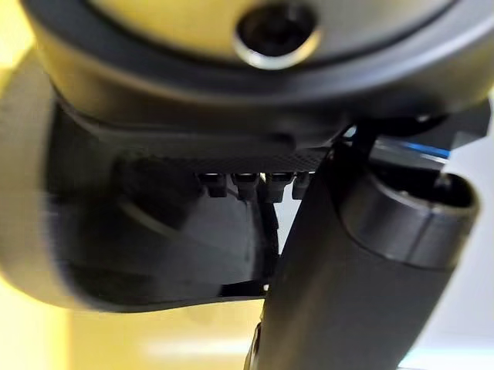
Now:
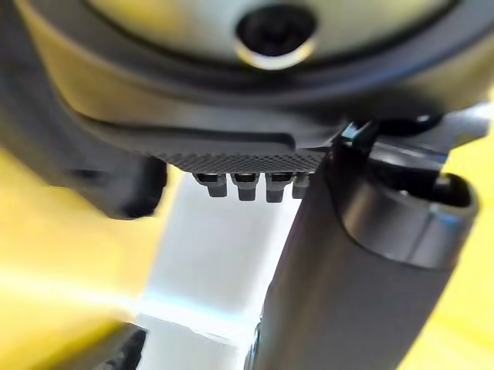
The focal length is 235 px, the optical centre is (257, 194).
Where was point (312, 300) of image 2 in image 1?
on the gripper
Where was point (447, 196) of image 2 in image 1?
on the gripper
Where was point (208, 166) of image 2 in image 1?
on the gripper
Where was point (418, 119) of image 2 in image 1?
on the gripper
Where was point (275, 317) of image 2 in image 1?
on the gripper
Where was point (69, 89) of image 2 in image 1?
on the gripper
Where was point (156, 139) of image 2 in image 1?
on the gripper
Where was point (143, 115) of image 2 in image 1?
on the gripper
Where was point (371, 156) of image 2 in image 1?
on the gripper
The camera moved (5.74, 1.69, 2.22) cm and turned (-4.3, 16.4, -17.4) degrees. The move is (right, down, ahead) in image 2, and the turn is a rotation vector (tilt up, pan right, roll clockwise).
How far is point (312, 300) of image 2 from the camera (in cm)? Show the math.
Match in image 1: it moves with the camera, so can't triangulate
Estimated depth ≈ 6.2 cm
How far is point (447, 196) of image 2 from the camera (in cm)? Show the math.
Match in image 1: it moves with the camera, so can't triangulate
Estimated depth ≈ 5.7 cm
